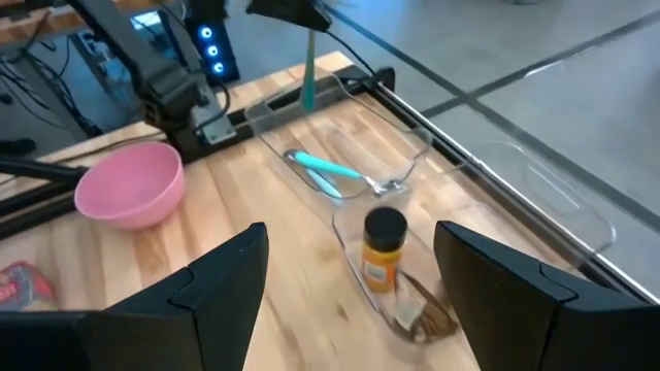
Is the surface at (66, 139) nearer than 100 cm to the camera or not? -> No.
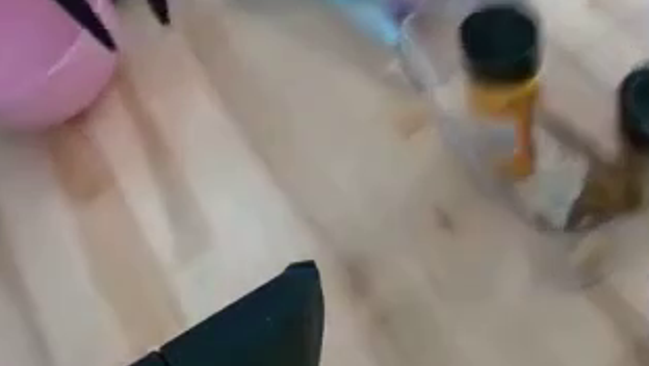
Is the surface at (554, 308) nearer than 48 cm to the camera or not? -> Yes.
